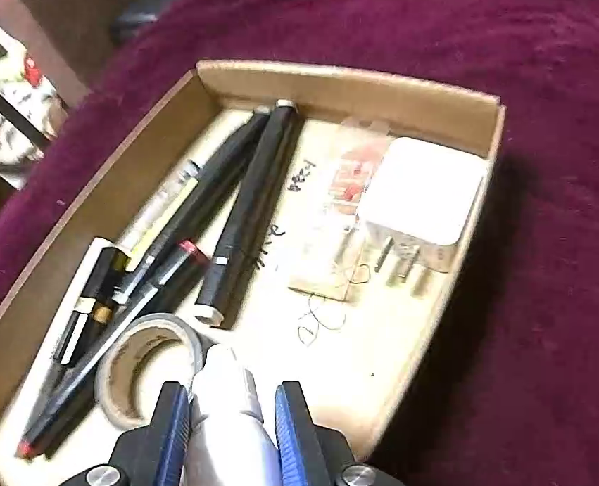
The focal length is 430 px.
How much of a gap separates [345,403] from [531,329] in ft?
0.263

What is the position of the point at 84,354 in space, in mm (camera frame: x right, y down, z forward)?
(-110, 57, 199)

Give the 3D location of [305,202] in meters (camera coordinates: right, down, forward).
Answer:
(0.003, -0.020, 0.218)

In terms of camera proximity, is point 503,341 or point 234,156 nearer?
point 503,341

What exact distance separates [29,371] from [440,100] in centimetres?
27.1

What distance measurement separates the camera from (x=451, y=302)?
16.9 centimetres

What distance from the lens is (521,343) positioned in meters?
0.151

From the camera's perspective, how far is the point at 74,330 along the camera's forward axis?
20.2 centimetres

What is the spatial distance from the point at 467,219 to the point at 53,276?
221 millimetres

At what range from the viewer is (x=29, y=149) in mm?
1546

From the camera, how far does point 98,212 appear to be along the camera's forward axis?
9.50 inches

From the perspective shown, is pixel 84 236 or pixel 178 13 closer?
pixel 84 236

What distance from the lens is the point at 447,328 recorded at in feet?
0.538

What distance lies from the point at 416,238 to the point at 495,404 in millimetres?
70

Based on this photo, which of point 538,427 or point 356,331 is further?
point 356,331

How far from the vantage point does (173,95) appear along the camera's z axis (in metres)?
0.263

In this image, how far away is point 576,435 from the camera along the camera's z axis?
0.407ft

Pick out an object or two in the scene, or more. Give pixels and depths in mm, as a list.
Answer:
- small white dropper bottle (234, 474): 85 mm
